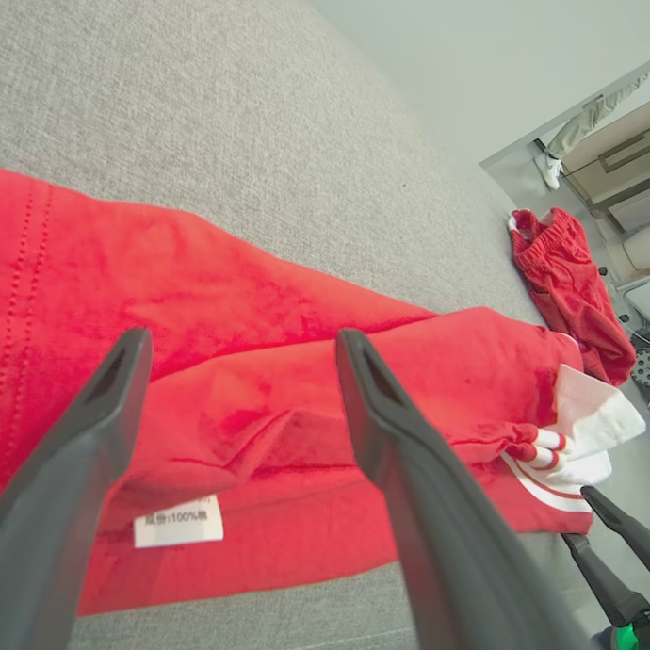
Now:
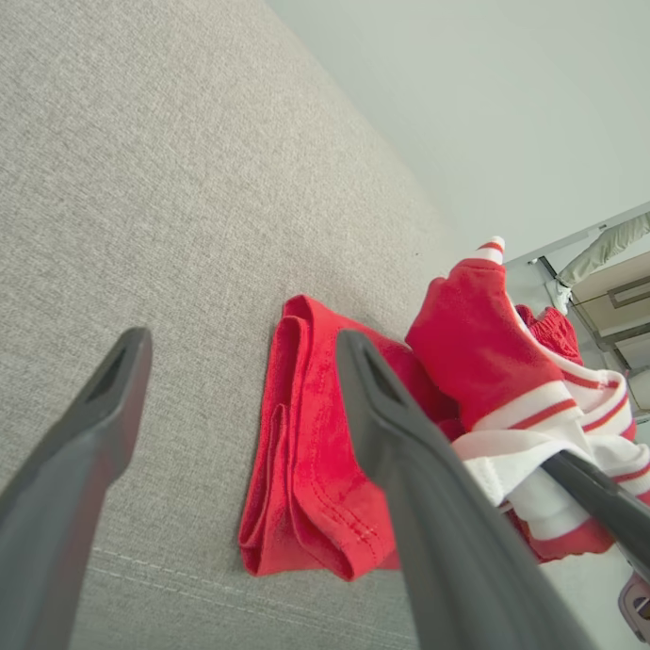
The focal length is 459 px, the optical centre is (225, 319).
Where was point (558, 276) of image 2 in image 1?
[547, 149]
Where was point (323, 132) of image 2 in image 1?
[268, 54]
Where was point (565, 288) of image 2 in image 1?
[555, 161]
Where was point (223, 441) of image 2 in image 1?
hidden
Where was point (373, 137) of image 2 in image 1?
[333, 42]
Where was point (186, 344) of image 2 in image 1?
hidden
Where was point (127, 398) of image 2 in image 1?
on the gripper
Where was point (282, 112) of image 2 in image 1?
[208, 40]
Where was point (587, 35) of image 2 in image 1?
out of view
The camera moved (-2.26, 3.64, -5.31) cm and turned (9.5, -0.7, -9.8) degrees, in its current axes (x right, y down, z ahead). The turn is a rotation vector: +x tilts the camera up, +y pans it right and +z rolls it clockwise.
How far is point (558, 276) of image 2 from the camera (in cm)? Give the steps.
In image 1: (547, 149)
Lens distortion: too large to triangulate
Depth by eye ≈ 248.0 cm
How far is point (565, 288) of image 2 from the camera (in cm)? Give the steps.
In image 1: (555, 161)
Lens distortion: too large to triangulate
Depth by eye ≈ 248.5 cm
